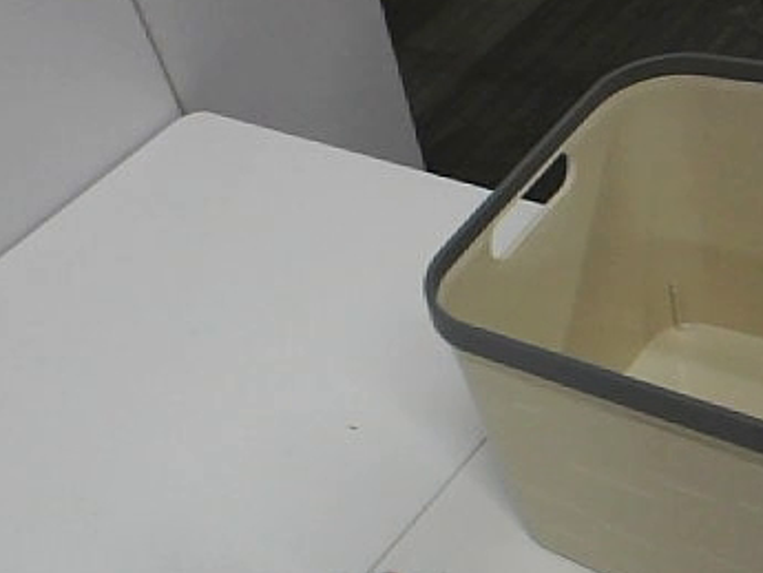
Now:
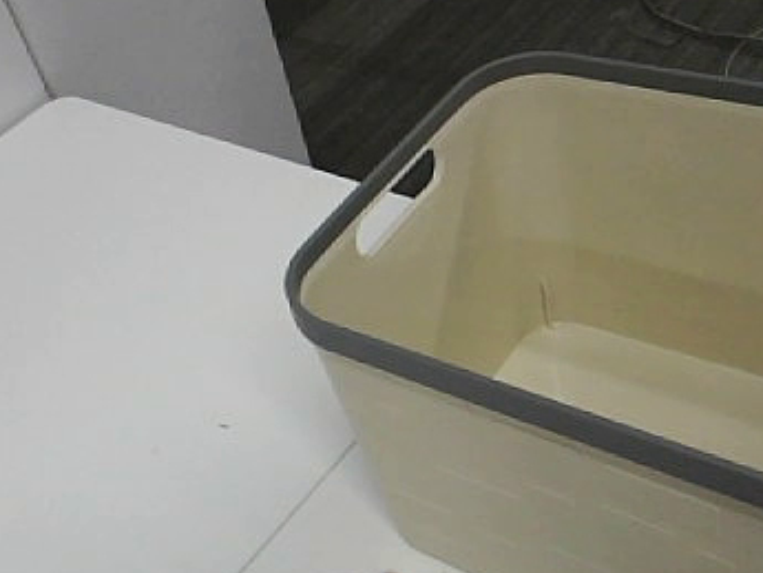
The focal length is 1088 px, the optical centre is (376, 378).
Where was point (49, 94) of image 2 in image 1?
[181, 109]
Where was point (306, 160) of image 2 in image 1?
[424, 167]
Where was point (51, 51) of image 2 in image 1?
[183, 68]
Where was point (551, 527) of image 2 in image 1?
[688, 525]
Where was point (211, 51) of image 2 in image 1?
[332, 63]
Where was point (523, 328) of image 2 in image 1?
[650, 329]
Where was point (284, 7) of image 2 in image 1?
[396, 16]
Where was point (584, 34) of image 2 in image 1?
[702, 32]
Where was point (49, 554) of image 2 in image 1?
[192, 546]
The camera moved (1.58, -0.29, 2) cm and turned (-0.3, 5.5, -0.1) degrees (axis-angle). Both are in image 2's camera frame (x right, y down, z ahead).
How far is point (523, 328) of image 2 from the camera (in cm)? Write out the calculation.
In image 1: (650, 329)
Lens distortion: small
Without the rotation = (650, 329) rotated by (0.3, -5.5, 0.1) degrees = (541, 325)
Parallax in x = 541 - 523 = 18 px
Pixels from centre = 541 - 376 = 165 px
Depth = (focal length * move right - pixels from centre * move ahead) / parallax = (1088 * 1.58 - 165 * 2) / 18 = (1719.04 - 330) / 18 = 1389.04 / 18 = 77.2 cm
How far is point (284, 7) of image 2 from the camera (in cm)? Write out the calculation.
In image 1: (396, 16)
Lens distortion: small
Without the rotation = (396, 16) rotated by (0.3, -5.5, 0.1) degrees = (292, 9)
Parallax in x = 292 - 284 = 8 px, too small to triangulate
Depth: about 270.9 cm
